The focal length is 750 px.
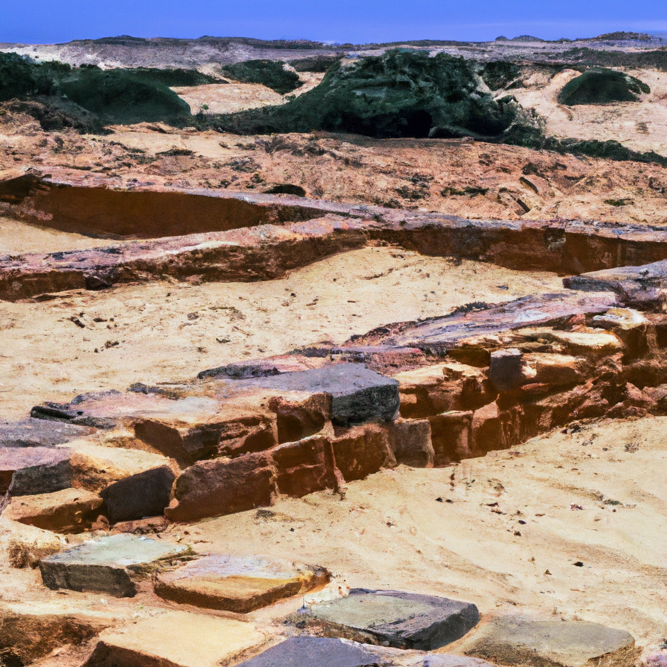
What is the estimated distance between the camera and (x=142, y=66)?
21000mm

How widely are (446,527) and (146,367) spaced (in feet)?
8.25

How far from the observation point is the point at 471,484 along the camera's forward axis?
3.39 metres

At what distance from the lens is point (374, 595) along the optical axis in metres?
2.14

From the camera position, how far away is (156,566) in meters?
2.32

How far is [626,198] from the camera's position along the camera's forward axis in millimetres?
10141

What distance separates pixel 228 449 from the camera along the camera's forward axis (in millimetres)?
3141

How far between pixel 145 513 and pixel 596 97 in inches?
648

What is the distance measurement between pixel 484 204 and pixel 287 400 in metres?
7.30

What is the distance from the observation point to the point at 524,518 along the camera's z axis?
304 centimetres

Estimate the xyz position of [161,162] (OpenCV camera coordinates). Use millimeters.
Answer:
(-2543, -2534, 11078)

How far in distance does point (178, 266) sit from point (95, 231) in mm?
2122

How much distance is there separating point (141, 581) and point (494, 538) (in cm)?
135

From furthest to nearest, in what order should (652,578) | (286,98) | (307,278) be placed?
(286,98) → (307,278) → (652,578)

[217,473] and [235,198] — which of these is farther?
[235,198]

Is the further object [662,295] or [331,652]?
[662,295]

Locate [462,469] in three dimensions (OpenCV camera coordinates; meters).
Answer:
(0.62, 0.65, 3.57)

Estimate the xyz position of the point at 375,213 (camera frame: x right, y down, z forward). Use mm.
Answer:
(430, -1224, 7656)

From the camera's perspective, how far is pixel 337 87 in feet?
46.2

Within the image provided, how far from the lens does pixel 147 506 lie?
2.92 meters

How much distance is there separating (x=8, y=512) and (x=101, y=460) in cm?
41

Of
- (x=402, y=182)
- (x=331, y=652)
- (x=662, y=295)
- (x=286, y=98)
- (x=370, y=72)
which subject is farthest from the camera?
(x=286, y=98)

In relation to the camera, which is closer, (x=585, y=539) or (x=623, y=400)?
(x=585, y=539)
